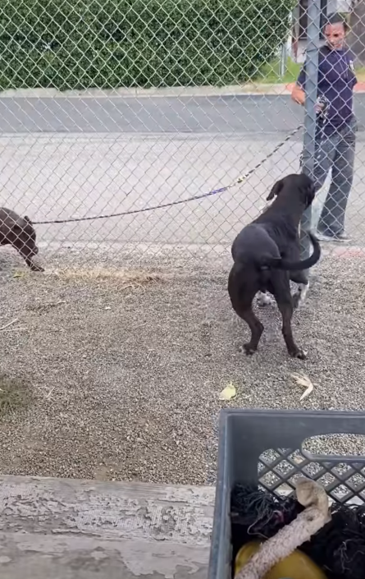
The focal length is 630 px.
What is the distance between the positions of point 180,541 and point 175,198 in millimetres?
5371

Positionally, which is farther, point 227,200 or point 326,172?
point 227,200

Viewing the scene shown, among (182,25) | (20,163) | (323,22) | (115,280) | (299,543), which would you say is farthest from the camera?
(182,25)

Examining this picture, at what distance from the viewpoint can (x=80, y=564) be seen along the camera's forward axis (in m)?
2.02

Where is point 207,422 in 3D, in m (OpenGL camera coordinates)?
(0.13, -0.66, -3.12)

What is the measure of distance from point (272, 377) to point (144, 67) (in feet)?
29.2

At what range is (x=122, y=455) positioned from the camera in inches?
112

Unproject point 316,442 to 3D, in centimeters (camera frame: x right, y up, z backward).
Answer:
(62, -71, -291)

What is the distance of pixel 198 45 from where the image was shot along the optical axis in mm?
12229

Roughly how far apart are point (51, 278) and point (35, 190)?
3.13m

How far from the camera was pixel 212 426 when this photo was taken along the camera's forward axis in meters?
3.08

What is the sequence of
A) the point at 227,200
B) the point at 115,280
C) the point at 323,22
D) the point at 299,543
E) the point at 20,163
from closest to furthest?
the point at 299,543
the point at 323,22
the point at 115,280
the point at 227,200
the point at 20,163

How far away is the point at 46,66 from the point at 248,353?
1081cm

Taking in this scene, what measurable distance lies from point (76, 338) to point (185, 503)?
1.86 metres

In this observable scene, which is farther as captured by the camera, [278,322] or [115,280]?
[115,280]

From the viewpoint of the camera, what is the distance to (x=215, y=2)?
12536 millimetres

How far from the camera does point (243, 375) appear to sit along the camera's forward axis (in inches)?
140

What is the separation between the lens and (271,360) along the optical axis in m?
3.72

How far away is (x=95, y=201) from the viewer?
282 inches

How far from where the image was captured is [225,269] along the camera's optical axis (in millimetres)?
5025

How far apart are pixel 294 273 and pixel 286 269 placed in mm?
427

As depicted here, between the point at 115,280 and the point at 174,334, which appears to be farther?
the point at 115,280

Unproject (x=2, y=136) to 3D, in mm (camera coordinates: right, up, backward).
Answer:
(-3115, 2633, -10863)
